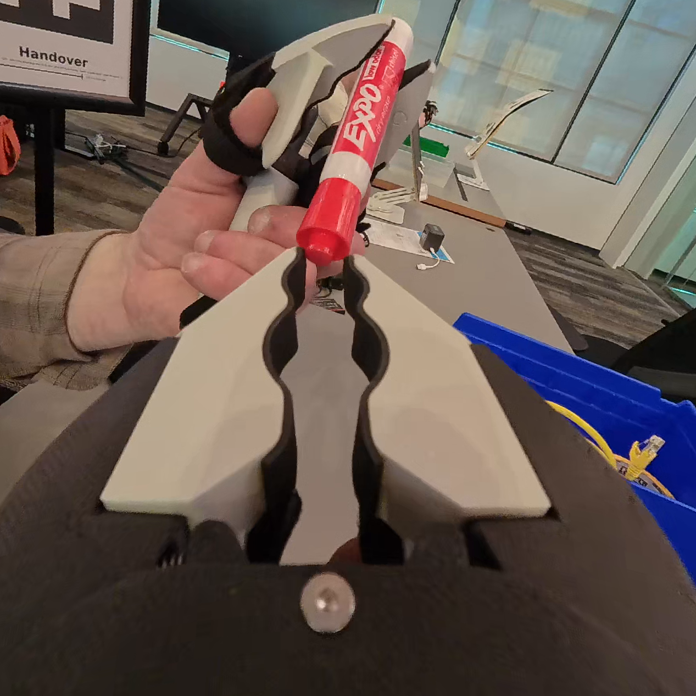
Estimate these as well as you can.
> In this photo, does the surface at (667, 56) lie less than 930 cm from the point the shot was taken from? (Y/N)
Y
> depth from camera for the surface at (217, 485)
about 6.8 cm
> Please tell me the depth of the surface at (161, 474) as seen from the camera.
about 6.9 cm
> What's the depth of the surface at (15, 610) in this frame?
about 5.4 cm
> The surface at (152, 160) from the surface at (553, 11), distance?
about 395.6 cm
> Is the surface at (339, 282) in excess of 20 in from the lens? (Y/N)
Y
